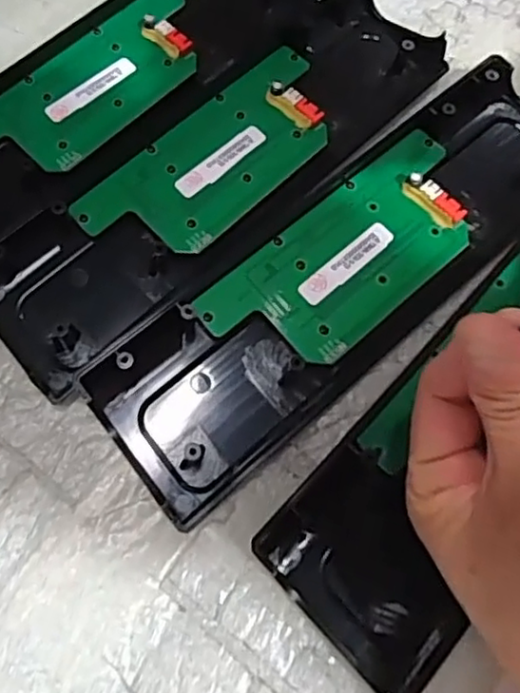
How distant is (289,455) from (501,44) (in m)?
0.241

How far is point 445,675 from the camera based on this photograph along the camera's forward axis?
250 mm

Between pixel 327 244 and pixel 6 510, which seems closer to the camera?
pixel 6 510

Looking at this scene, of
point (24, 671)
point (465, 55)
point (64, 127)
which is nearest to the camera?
point (24, 671)

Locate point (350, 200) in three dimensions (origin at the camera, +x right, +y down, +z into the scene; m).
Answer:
(0.040, -0.067, 0.283)

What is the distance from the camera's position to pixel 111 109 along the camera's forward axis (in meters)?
0.281

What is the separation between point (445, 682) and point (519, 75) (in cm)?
27.0

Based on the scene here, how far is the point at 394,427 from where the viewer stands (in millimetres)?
262

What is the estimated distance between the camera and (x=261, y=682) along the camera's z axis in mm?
246

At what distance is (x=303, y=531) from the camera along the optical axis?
0.850ft

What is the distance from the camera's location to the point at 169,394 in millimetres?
261

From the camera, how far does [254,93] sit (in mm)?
291

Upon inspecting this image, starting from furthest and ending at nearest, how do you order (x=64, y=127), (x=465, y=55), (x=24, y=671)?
(x=465, y=55) > (x=64, y=127) > (x=24, y=671)

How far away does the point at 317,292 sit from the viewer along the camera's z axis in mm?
270

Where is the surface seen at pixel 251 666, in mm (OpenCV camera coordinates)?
(-5, 104, 247)

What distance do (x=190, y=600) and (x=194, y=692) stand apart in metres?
0.026

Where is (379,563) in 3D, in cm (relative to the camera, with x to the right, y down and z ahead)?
(4.1, 7.4, 26.1)

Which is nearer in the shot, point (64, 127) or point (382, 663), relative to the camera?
point (382, 663)

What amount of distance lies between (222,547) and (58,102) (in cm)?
20.3

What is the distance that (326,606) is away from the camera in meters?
0.250

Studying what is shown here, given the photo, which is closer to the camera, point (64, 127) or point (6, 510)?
point (6, 510)

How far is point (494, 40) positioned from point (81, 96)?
0.721 feet

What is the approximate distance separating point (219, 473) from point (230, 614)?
0.046 metres
